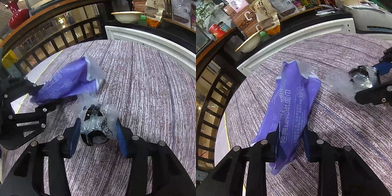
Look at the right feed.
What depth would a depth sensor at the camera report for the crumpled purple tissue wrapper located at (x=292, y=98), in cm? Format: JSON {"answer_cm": 11.3}
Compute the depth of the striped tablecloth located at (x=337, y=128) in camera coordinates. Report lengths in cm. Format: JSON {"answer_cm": 10.8}
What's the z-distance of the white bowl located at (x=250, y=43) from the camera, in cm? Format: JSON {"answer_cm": 42.8}
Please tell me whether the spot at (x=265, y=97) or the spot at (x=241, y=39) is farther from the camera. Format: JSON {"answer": "spot at (x=241, y=39)"}
